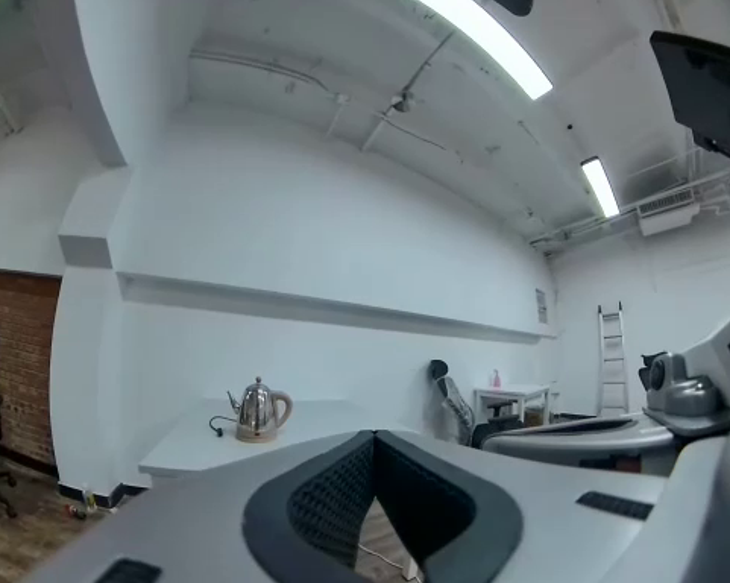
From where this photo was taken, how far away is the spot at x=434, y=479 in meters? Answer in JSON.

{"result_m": 0.06}

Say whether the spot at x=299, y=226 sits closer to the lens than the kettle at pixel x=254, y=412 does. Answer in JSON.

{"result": false}

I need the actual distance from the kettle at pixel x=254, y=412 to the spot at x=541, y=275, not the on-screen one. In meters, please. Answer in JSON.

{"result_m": 4.48}

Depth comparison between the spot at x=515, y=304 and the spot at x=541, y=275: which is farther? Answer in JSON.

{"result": "spot at x=541, y=275"}

